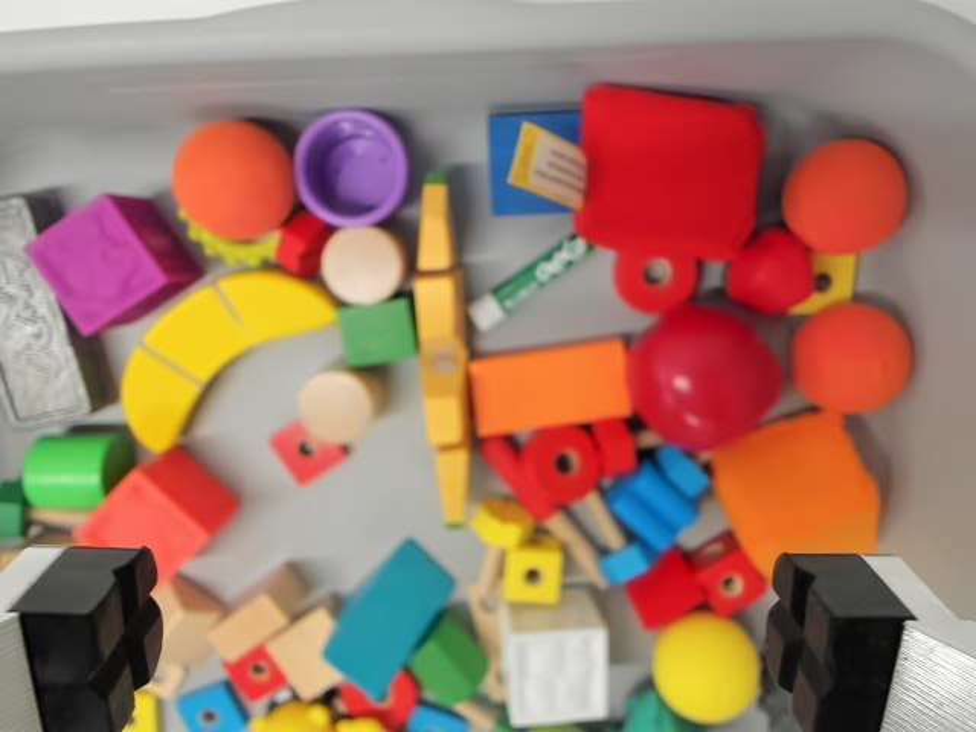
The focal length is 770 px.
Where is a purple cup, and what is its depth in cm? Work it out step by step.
Position in the image: (351, 156)
Edge pixels: (352, 110), (352, 226)
Apparent size = 226 - 110 = 116 px
True size ≈ 5.9 cm
Distance from the camera = focal length * true size / apparent size = 770 * 5.9 / 116 = 39.2 cm
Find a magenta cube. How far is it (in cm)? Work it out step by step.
Position in the image: (113, 263)
Edge pixels: (57, 296), (167, 225)
Apparent size = sqrt((167 - 57)^2 + (296 - 225)^2) = 131 px
True size ≈ 6.9 cm
Distance from the camera = focal length * true size / apparent size = 770 * 6.9 / 131 = 40.6 cm
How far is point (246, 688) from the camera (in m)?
0.49
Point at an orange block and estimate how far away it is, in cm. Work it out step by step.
Position in the image: (795, 487)
Edge pixels: (729, 518), (866, 473)
Apparent size = sqrt((866 - 729)^2 + (518 - 473)^2) = 144 px
True size ≈ 7.9 cm
Distance from the camera = focal length * true size / apparent size = 770 * 7.9 / 144 = 42.2 cm
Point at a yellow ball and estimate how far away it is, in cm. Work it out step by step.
Position in the image: (706, 659)
Edge pixels: (658, 693), (752, 646)
Apparent size = sqrt((752 - 658)^2 + (693 - 646)^2) = 105 px
True size ≈ 6.1 cm
Distance from the camera = focal length * true size / apparent size = 770 * 6.1 / 105 = 44.7 cm
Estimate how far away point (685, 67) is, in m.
0.35
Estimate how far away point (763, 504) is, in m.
0.43
